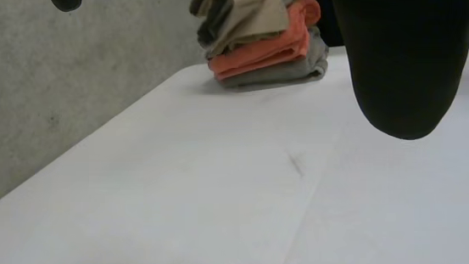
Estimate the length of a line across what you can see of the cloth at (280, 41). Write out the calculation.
Physical size ≈ 21.5 cm
Endpoints: (230, 76), (320, 15)
Apparent size = sqrt((320 - 230)^2 + (76 - 15)^2) = 109 px
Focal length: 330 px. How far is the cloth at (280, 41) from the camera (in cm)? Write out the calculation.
Distance = focal length * physical size / apparent size = 330 * 21.5 / 109 = 65.1 cm
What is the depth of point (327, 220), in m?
0.32
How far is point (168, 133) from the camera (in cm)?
61.5
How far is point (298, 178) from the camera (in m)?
0.39
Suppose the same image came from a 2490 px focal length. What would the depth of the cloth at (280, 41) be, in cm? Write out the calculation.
Distance = focal length * physical size / apparent size = 2490 * 21.5 / 109 = 491.1 cm
